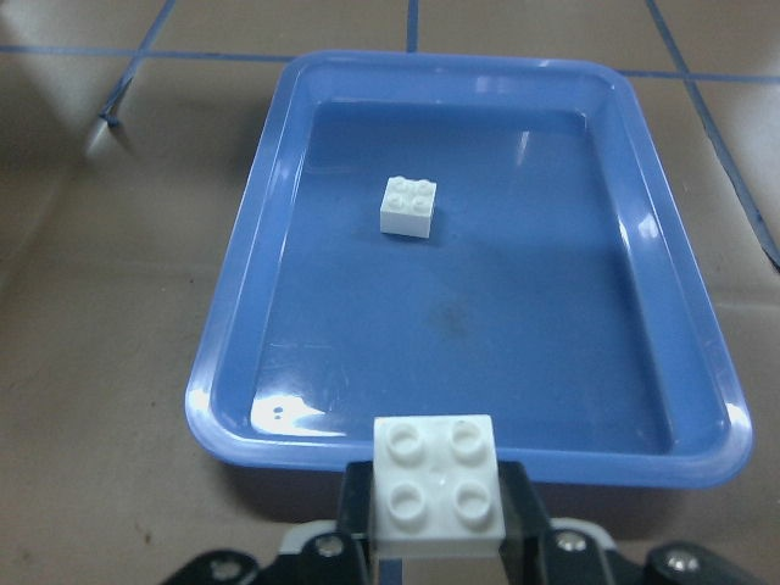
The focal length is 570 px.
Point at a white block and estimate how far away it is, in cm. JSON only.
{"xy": [436, 494], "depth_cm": 14.0}
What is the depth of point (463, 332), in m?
0.322
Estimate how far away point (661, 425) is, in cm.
28.9
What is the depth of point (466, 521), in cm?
13.4
